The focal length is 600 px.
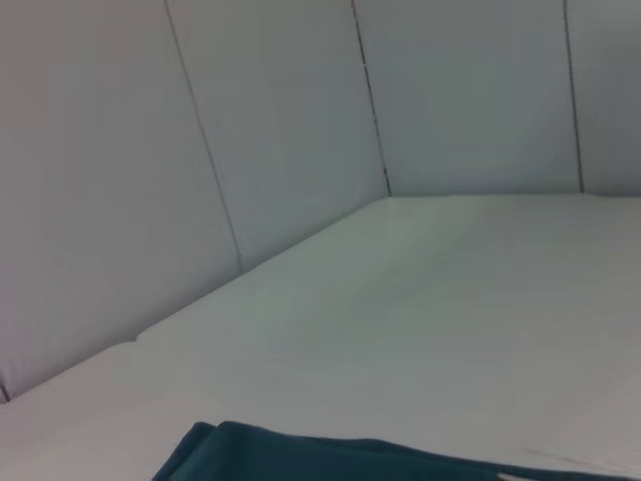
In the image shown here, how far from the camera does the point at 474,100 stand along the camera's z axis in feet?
3.322

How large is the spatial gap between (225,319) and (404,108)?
21.30 inches

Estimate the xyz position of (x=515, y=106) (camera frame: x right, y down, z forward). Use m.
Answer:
(0.300, -0.216, 0.968)

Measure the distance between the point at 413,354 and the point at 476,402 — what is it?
10.8 cm

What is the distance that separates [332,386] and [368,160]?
67.1cm

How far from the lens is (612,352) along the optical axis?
1.740 ft

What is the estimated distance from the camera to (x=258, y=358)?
0.677 m

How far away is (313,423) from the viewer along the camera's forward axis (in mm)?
530

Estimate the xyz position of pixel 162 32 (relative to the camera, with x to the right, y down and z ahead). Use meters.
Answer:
(-0.226, -0.291, 0.847)

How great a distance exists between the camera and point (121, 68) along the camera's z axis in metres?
0.811

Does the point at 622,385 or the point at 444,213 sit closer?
the point at 622,385

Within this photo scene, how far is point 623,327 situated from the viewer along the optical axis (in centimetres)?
56.4

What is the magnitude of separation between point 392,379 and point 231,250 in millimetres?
470

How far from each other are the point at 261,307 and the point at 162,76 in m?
0.351

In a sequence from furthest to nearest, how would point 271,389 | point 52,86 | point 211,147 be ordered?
1. point 211,147
2. point 52,86
3. point 271,389

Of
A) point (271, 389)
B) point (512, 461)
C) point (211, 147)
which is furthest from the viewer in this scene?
point (211, 147)

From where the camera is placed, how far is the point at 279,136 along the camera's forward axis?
1.018m

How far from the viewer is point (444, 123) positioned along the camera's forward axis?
3.512 feet

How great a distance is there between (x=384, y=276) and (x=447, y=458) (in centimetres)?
39.2

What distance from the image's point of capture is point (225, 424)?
1.740ft

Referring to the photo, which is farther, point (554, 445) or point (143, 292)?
point (143, 292)

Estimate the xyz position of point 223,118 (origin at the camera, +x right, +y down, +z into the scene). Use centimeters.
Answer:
(-15.7, -19.1, 93.5)

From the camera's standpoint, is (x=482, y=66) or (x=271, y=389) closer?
(x=271, y=389)
